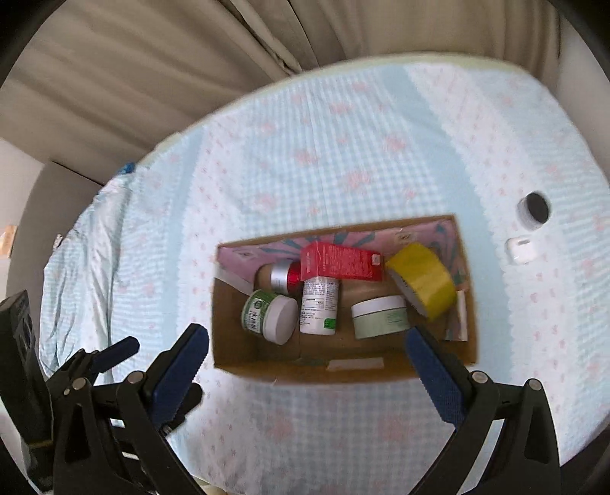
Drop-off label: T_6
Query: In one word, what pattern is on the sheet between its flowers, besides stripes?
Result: Checked
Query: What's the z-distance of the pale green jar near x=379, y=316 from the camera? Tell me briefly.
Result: 10.3in from the camera.
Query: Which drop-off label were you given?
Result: T_6
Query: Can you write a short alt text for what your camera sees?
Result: A gripper reaches over an open cardboard box of jars, bottles and a yellow roll on a patterned bed sheet.
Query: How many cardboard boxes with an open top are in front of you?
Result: There is one.
